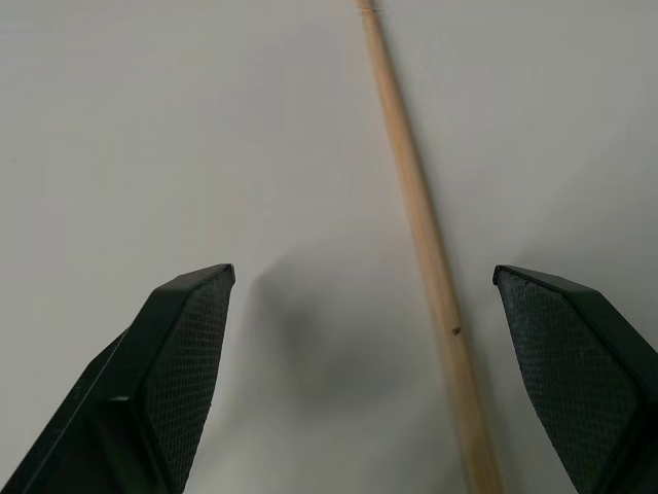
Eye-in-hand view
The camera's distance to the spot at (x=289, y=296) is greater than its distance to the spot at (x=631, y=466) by 5.4 centimetres.
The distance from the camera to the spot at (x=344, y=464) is 9.3 centimetres.
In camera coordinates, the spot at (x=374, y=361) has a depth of 10.4 centimetres.
